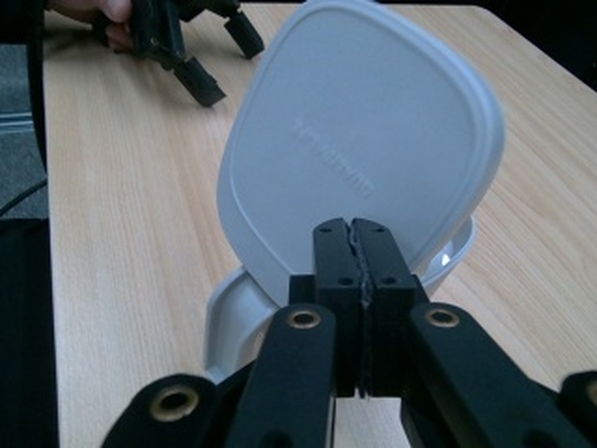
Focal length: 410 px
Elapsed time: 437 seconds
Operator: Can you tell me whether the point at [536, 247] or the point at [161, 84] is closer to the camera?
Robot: The point at [536, 247].
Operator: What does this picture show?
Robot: A black gripper is in front of a pale grey plastic lid and container on a light wood-grain table.
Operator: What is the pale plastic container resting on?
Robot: It is resting on the wood-grain table.
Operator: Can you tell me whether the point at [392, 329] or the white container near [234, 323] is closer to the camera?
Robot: The point at [392, 329].
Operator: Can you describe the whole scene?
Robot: A black gripper with its jaws together reaches in from the bottom of the view toward a tilted, pale grey lid with rounded corners and a container behind it. They are on a light wood-grain table. At the upper left, a hand is next to another black device, and dark floor is visible beyond the table's edge.
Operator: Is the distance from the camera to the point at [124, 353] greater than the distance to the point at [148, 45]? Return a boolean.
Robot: False
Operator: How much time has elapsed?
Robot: 437 seconds
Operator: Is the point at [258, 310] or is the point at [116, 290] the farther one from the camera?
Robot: The point at [116, 290].
